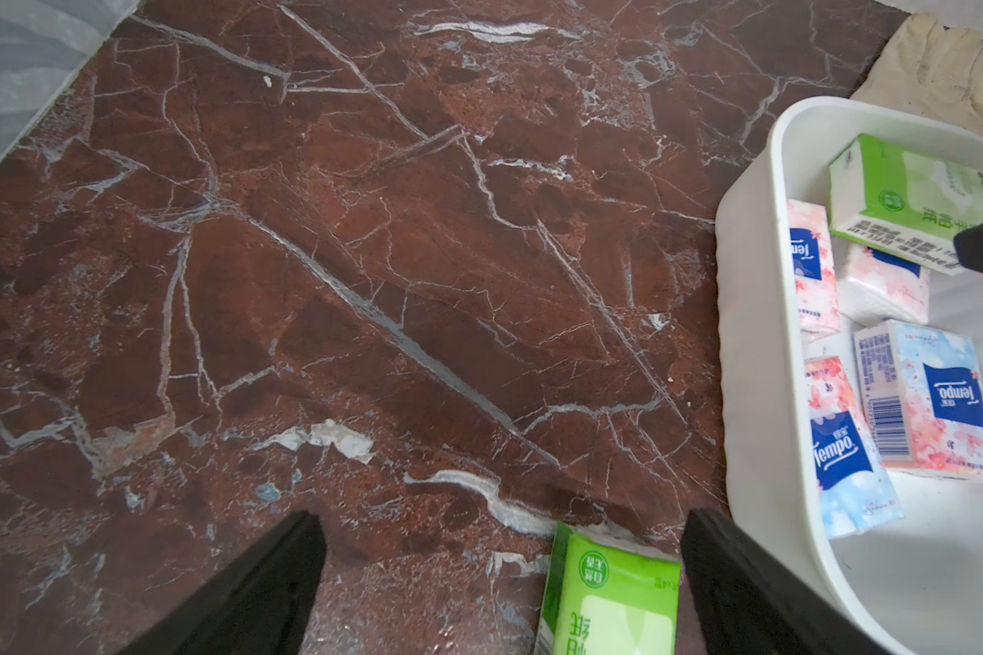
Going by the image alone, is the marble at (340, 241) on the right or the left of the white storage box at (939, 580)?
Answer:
Left
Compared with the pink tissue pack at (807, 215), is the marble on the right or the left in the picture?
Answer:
Left
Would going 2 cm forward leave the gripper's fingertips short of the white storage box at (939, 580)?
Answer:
Yes
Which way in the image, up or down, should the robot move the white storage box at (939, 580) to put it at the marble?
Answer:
Up
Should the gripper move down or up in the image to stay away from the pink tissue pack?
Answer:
Down
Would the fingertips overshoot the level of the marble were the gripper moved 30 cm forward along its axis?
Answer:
Yes
